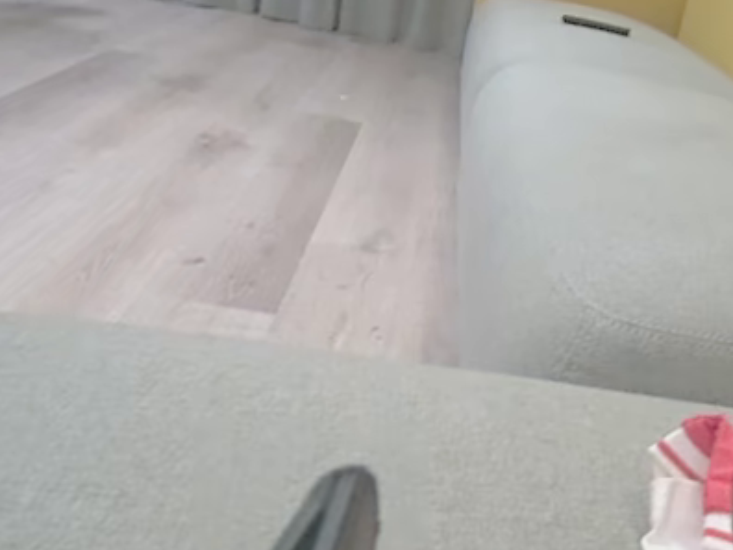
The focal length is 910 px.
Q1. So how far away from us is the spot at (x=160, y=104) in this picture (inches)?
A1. 90.7 in

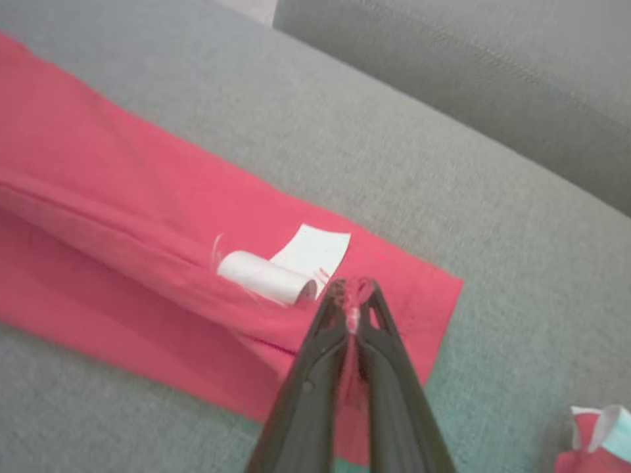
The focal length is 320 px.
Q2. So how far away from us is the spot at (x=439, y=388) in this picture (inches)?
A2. 5.3 in

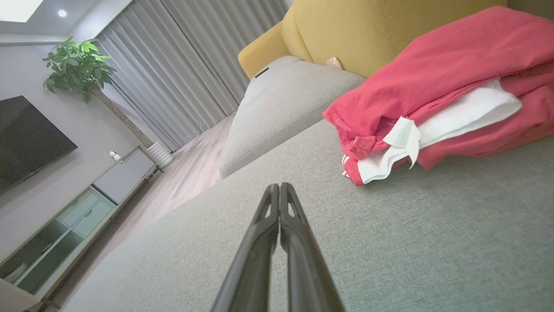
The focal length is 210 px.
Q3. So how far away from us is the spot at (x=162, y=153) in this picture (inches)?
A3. 130.6 in

